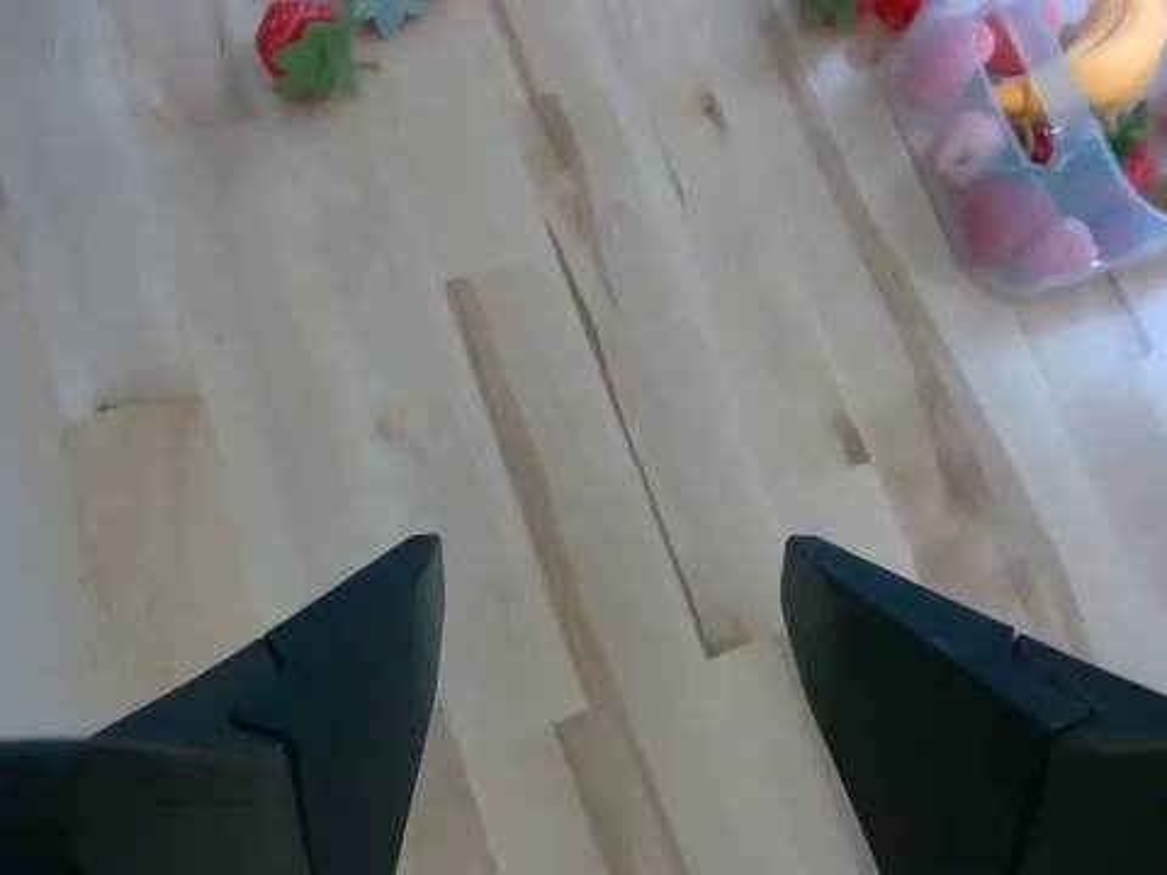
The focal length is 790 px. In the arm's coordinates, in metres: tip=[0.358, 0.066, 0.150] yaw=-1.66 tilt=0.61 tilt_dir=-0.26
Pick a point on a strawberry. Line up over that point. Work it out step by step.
Strawberry: pixel (1010, 215)
Going straight down, the gripper lands at: (538, 606)
Gap right in the picture ≈ 0.172 m
Gap up in the picture ≈ 0.143 m
Picture right, in the arm's axes = (cos(yaw), sin(yaw)) = (cos(-1.66), sin(-1.66)) = (-0.089, -0.996)
Picture up, in the arm's axes = (-sin(yaw), cos(yaw)) = (0.996, -0.089)
Move = gap right × picture right + gap up × picture up = 0.172 × (-0.089, -0.996) + 0.143 × (0.996, -0.089) = (0.127, -0.184) m
Goal = tip + move = (0.358, 0.066) + (0.127, -0.184) = (0.485, -0.118) m
Distance to move = √(0.127² + (-0.184)²) = 0.224 m
Already lined up (within 0.02 m)? 0.224 ≥ 0.02, so no
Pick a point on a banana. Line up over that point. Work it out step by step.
Banana: pixel (1117, 49)
Going straight down, the gripper lands at: (538, 606)
Gap right in the picture ≈ 0.231 m
Gap up in the picture ≈ 0.222 m
Picture right, in the arm's axes = (cos(yaw), sin(yaw)) = (cos(-1.66), sin(-1.66)) = (-0.089, -0.996)
Picture up, in the arm's axes = (-sin(yaw), cos(yaw)) = (0.996, -0.089)
Move = gap right × picture right + gap up × picture up = 0.231 × (-0.089, -0.996) + 0.222 × (0.996, -0.089) = (0.201, -0.250) m
Goal = tip + move = (0.358, 0.066) + (0.201, -0.250) = (0.559, -0.184) m
Distance to move = √(0.201² + (-0.250)²) = 0.321 m
Already lined up (within 0.02 m)? 0.321 ≥ 0.02, so no
